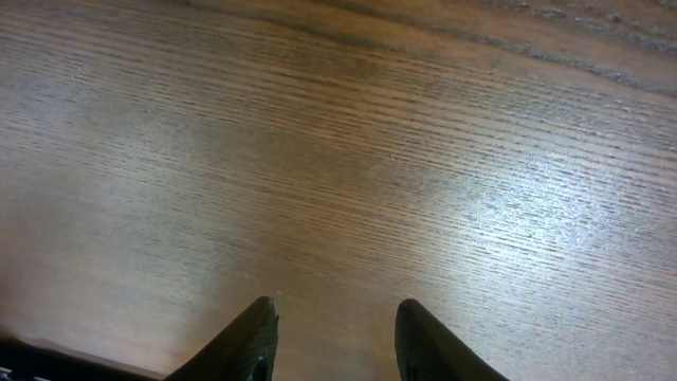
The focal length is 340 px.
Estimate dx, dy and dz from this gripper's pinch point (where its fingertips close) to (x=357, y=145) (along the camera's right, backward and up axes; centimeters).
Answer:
(0.8, -3.6, 5.1)

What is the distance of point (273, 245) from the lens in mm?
172

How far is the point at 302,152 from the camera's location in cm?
13.7

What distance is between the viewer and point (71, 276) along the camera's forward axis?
0.747 feet

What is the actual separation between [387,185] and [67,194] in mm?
168

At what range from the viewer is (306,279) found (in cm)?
18.2

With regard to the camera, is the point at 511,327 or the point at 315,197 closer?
the point at 315,197

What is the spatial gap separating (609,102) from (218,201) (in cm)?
15.5

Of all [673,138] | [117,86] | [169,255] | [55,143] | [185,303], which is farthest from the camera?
[185,303]

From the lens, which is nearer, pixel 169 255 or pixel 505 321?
pixel 505 321

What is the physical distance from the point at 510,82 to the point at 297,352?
0.20m

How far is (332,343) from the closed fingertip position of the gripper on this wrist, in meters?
0.13

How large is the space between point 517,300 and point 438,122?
0.10 metres

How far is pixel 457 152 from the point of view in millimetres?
125

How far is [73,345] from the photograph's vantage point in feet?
0.97

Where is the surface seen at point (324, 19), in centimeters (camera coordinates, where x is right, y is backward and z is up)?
(-0.4, -10.8, 5.3)

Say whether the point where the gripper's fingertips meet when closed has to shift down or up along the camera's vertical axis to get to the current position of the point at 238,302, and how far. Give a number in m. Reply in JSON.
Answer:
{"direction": "down", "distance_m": 0.033}

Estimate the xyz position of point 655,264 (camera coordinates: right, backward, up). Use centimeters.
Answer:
(12.8, -13.6, -3.0)

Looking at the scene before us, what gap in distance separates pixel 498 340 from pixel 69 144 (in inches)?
9.27

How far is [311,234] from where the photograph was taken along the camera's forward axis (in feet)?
0.53

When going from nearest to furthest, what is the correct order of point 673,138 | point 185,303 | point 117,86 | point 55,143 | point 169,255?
1. point 673,138
2. point 117,86
3. point 55,143
4. point 169,255
5. point 185,303

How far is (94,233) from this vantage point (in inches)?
7.68

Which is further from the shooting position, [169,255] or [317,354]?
[317,354]

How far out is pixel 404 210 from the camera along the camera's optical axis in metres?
0.14

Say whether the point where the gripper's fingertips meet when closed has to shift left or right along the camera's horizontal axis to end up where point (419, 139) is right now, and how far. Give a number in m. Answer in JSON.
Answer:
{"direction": "right", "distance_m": 0.031}

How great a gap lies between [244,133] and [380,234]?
0.238 ft

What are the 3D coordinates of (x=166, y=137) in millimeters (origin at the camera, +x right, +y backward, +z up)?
(-72, -146, 22)
